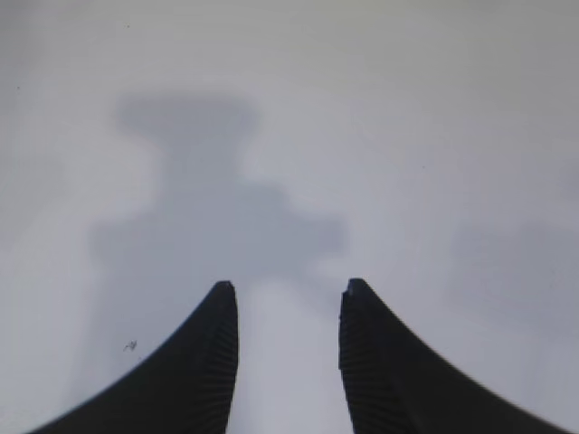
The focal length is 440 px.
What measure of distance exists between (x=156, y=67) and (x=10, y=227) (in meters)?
0.145

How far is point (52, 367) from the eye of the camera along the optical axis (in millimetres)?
270

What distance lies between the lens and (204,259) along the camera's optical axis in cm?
29.1

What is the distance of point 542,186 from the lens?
0.320m

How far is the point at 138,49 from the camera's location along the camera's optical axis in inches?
12.78

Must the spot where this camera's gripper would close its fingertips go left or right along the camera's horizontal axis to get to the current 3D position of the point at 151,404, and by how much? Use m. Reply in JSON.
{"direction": "left", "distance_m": 0.020}

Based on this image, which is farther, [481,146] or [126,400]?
[481,146]

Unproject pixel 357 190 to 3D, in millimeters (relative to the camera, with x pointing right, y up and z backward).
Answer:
(47, 7, -310)

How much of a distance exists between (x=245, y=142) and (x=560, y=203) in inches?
8.96

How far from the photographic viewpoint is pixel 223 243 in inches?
11.60

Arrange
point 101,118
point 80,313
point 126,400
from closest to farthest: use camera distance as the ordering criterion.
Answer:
point 126,400 < point 80,313 < point 101,118

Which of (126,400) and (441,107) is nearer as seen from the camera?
(126,400)

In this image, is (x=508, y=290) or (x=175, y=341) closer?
(x=175, y=341)

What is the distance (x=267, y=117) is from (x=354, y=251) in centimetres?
11.3

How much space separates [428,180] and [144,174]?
0.649 feet

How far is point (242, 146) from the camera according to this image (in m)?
0.312

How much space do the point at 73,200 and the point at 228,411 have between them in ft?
0.774

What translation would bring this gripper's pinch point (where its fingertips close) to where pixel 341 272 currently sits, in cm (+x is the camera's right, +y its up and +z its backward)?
(3.5, -2.3, -17.4)

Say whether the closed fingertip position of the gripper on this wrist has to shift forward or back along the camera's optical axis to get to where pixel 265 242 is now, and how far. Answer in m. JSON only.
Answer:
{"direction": "forward", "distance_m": 0.176}

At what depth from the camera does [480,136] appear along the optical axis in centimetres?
32.7

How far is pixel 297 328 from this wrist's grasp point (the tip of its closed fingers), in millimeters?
174

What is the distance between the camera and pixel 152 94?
0.317 meters

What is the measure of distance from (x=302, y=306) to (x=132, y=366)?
4.35 inches

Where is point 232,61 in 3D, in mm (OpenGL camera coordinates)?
(-43, 102, -328)

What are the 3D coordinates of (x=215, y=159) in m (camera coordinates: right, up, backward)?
(-0.052, 0.028, -0.309)

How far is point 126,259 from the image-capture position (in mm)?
288

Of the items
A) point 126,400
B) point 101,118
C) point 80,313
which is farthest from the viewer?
point 101,118
